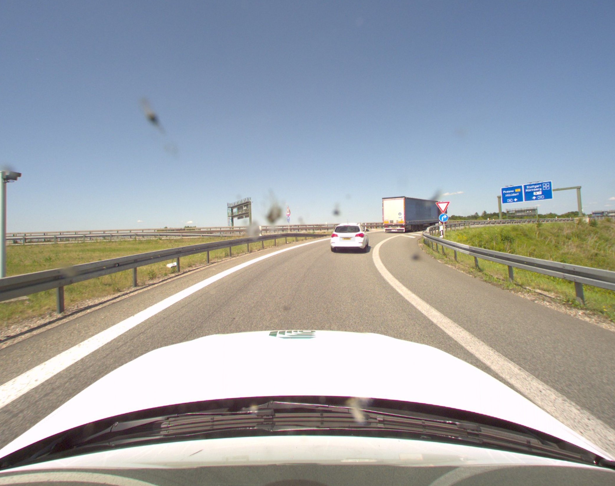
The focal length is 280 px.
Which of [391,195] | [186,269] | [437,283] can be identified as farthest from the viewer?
[391,195]

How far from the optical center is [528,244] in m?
34.6

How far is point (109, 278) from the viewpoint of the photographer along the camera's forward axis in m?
7.76

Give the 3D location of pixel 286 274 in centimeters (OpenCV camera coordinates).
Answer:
(-63, 87, 822)

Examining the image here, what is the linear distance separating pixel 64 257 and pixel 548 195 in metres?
85.9

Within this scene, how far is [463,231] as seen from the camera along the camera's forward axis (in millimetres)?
34601

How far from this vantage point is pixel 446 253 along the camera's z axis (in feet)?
43.9

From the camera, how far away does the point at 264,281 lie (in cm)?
717

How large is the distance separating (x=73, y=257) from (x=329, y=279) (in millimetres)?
12102

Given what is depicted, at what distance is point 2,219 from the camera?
528cm

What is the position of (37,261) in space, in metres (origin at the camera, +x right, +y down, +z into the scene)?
(-11.23, 0.77, 11.17)

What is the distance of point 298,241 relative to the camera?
67.2 feet

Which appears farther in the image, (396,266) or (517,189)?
(517,189)

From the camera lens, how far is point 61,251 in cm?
1455

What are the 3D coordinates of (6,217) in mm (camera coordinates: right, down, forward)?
(-6127, -504, 5350)

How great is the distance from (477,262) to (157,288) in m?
10.4

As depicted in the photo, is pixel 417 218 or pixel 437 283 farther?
pixel 417 218

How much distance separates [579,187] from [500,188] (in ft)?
47.0

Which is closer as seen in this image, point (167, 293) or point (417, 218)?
point (167, 293)

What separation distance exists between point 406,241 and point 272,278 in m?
15.6

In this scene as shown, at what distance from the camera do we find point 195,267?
30.7ft

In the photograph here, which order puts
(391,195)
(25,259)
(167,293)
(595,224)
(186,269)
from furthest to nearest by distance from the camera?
(595,224), (391,195), (25,259), (186,269), (167,293)

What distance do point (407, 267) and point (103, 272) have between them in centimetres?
833
